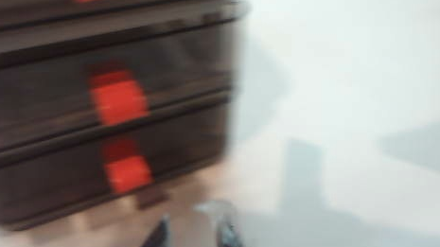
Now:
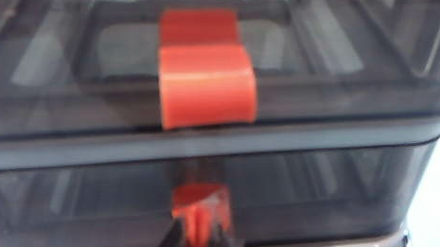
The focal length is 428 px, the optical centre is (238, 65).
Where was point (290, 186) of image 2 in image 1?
[157, 53]
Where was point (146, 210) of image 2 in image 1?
[69, 83]
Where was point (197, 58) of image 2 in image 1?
out of view
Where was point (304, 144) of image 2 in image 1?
[160, 20]
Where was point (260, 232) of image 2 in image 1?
[145, 90]
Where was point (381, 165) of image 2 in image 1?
[207, 32]
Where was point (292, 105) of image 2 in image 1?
out of view
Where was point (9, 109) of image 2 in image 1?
out of view
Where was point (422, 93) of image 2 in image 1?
out of view
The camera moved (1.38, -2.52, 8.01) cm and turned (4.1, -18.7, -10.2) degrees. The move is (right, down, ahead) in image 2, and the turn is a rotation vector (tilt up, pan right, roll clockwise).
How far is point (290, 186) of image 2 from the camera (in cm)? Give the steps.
In image 1: (157, 53)
Lens distortion: small
With the camera's turn undone = (157, 53) rotated by (-4.1, 18.7, 10.2) degrees = (298, 82)
Disparity in y = 82 - 186 = -104 px
Pixels from centre = 82 - 65 = 17 px
Depth = (focal length * move down - pixels from centre * move ahead) / disparity = (428 * (-2.52) - 17 * 8.01) / (-104) = (-1078.56 - 136.17) / (-104) = -1214.73 / (-104) = 11.7 cm
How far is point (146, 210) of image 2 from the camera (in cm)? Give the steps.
In image 1: (69, 83)
Lens distortion: small
With the camera's turn undone = (69, 83) rotated by (-4.1, 18.7, 10.2) degrees = (213, 95)
Disparity in y = 95 - 210 = -115 px
Pixels from centre = 95 - 65 = 30 px
Depth = (focal length * move down - pixels from centre * move ahead) / disparity = (428 * (-2.52) - 30 * 8.01) / (-115) = (-1078.56 - 240.3) / (-115) = -1318.86 / (-115) = 11.5 cm
